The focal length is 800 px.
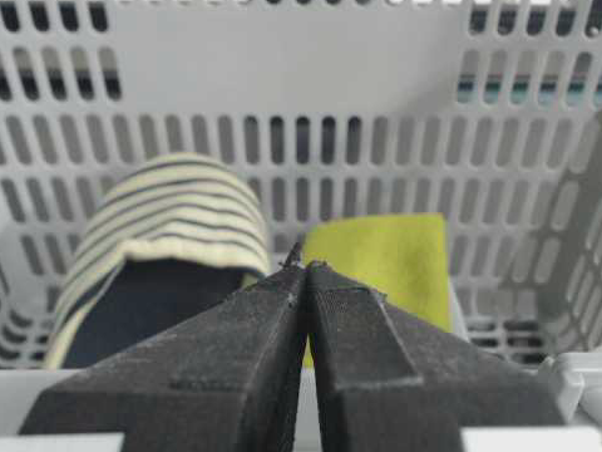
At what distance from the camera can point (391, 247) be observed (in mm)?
465

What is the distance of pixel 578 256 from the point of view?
1.658 feet

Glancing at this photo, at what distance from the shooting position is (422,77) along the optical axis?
432mm

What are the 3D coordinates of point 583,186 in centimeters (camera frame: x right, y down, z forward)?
(17.3, -2.4, 48.3)

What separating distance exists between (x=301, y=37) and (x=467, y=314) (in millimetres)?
225

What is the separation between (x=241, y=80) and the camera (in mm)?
433

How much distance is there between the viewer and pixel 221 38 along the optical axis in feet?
1.37

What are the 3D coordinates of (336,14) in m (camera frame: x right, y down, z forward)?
(0.018, -0.108, 0.408)

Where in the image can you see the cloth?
(388, 260)

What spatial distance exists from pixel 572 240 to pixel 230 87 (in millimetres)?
236

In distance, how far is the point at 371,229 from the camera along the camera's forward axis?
0.47 m

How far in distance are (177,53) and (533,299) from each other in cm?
28.6

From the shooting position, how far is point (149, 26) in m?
0.41

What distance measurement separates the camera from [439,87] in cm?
43.6

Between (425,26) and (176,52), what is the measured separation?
13.1 cm
